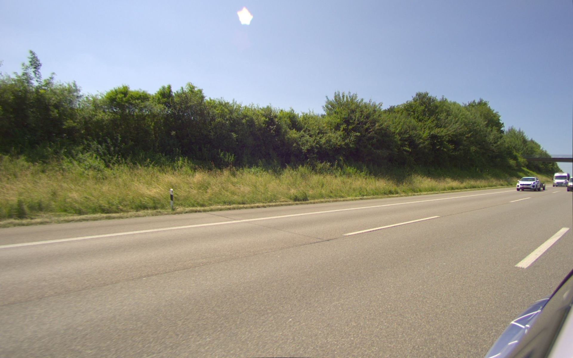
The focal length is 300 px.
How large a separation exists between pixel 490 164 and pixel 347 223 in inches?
2937

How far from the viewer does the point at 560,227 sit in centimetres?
893

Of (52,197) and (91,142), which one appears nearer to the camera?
(52,197)

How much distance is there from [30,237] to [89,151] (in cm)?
995

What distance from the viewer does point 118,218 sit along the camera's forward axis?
35.0 ft

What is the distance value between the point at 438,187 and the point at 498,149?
5048 cm

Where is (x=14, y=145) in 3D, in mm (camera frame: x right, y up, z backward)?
(-13042, 1418, -14409)

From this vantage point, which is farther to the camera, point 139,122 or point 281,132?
point 281,132

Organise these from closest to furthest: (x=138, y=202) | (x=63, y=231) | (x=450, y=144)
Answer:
1. (x=63, y=231)
2. (x=138, y=202)
3. (x=450, y=144)

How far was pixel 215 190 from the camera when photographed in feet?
56.2

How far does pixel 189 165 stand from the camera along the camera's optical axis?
62.1 ft

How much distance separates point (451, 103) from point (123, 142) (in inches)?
2364

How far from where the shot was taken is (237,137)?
23.4 m

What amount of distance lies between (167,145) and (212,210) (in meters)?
8.61

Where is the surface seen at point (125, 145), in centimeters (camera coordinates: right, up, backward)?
(-946, 175, -1785)

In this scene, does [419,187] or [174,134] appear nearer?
[174,134]

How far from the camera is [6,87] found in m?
14.7

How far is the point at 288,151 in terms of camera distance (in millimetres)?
26481

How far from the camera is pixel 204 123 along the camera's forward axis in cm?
2309

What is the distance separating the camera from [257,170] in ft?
71.6

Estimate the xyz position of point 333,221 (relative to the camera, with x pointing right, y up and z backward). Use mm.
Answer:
(1719, -1502, -10062)

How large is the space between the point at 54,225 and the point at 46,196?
379cm

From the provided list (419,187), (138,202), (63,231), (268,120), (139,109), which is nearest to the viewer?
(63,231)
